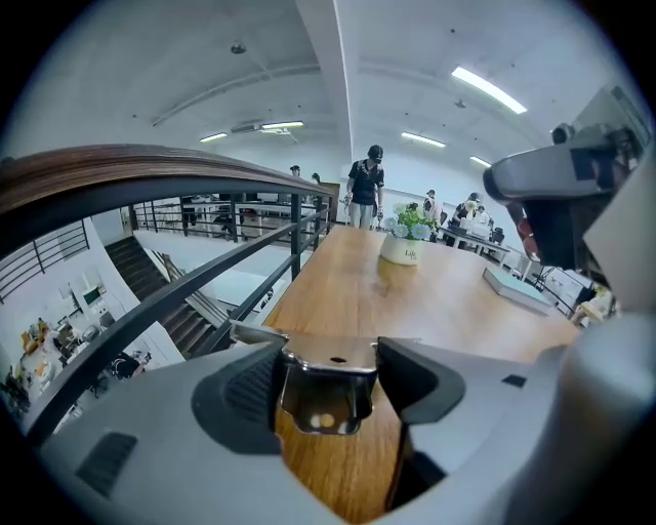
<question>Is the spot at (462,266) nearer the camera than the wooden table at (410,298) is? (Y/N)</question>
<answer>N</answer>
